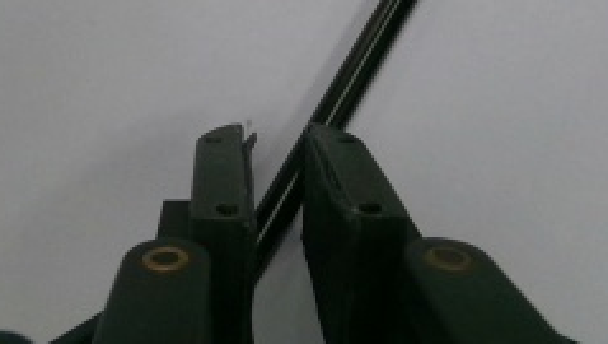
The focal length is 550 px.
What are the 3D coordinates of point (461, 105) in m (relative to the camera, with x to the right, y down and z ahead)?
(0.034, -0.015, 0.127)

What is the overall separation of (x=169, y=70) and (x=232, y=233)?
59 mm

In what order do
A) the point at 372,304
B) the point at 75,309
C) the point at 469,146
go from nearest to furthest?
the point at 372,304
the point at 75,309
the point at 469,146

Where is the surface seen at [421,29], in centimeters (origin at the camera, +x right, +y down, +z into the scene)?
(2.6, -3.3, 13.0)

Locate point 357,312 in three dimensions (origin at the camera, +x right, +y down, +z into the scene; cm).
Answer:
(0.7, 1.8, 7.5)

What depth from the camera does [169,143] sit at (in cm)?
11.4

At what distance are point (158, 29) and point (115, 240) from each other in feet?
0.156

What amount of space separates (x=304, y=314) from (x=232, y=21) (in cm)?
6.5

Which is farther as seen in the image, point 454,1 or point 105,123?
point 454,1

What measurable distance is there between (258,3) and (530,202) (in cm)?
7.3

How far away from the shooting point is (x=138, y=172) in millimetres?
111

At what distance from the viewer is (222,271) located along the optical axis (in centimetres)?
7.2

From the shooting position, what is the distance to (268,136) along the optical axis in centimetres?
11.8

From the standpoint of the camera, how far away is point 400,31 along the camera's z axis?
0.422 feet

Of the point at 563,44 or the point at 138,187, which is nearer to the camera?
the point at 138,187

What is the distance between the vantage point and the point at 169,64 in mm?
117

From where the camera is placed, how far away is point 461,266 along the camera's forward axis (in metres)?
0.070

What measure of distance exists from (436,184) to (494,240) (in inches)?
0.63

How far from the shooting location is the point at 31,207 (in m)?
0.106

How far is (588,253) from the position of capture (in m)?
0.125

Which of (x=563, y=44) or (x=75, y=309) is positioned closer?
(x=75, y=309)

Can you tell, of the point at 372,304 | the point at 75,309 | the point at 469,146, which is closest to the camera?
the point at 372,304

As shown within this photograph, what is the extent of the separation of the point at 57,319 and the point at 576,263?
0.345 ft
